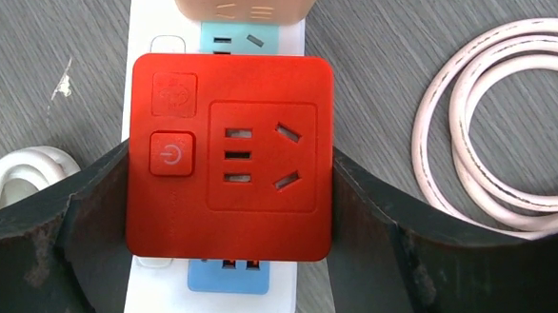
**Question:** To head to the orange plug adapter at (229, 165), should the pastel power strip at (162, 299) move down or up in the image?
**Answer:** up

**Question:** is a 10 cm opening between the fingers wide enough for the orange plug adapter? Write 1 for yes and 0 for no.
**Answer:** 1

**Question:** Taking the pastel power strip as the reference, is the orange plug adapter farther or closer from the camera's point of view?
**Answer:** closer

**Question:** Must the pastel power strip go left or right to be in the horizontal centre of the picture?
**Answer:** right

